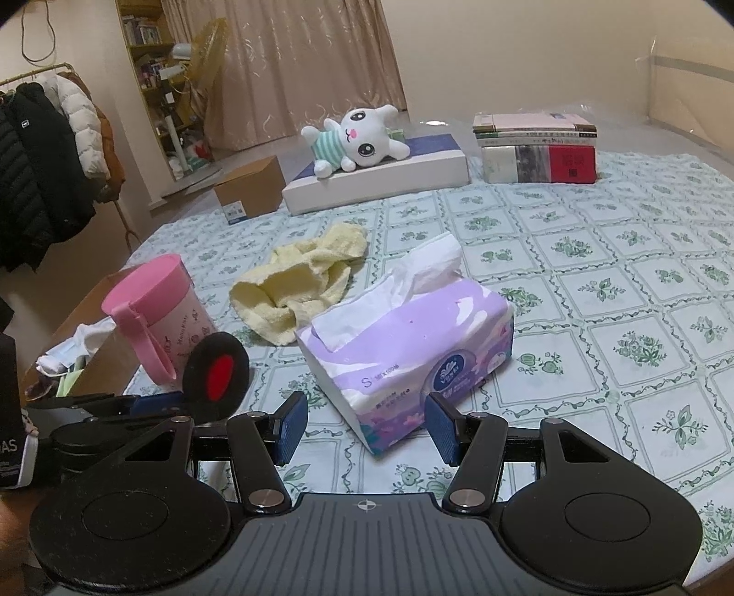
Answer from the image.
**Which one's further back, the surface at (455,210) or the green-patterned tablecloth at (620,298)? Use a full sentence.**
Checking the surface at (455,210) against the green-patterned tablecloth at (620,298), the farther from the camera turns out to be the surface at (455,210).

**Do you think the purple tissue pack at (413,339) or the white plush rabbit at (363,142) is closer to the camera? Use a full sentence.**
Weighing the purple tissue pack at (413,339) against the white plush rabbit at (363,142) for camera distance, the nearer is the purple tissue pack.

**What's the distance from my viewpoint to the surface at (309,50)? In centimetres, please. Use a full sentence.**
In camera coordinates, the surface at (309,50) has a depth of 166.2 centimetres.

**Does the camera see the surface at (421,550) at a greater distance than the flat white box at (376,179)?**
no

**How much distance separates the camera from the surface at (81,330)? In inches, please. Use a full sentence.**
Along the camera's viewing axis, the surface at (81,330) is 15.1 inches out.

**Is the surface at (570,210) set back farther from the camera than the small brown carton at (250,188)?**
no

